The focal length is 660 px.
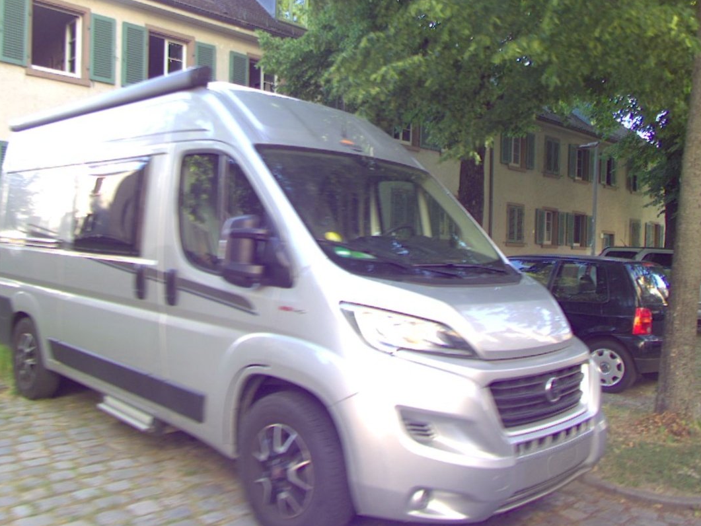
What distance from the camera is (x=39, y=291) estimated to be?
17.4 feet

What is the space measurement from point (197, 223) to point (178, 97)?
79 centimetres

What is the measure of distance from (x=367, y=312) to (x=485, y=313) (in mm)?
550

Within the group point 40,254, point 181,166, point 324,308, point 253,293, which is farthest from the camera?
point 40,254

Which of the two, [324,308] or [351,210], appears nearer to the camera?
[324,308]

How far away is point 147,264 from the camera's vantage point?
4.08m

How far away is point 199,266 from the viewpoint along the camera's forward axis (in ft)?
12.3

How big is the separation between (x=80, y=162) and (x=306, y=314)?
273cm

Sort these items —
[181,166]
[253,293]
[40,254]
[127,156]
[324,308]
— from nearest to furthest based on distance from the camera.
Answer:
[324,308], [253,293], [181,166], [127,156], [40,254]

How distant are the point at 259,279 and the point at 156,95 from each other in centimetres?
174

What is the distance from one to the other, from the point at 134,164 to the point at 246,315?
1551 millimetres

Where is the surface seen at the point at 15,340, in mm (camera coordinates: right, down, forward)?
(-3090, 693, 5717)

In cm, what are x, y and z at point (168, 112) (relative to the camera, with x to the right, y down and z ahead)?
(-118, -93, 411)

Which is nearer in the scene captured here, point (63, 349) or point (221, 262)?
point (221, 262)

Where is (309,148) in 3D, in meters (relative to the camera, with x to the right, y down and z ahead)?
(-0.25, -0.65, 3.89)

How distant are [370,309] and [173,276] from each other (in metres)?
1.36

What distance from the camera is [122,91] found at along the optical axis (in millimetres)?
4574

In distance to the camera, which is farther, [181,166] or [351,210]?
[351,210]

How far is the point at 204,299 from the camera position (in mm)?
3709

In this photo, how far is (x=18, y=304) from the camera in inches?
221

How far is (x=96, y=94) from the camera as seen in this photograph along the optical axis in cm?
482

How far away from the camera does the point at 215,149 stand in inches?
151

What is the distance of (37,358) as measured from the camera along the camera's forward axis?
5.39 meters
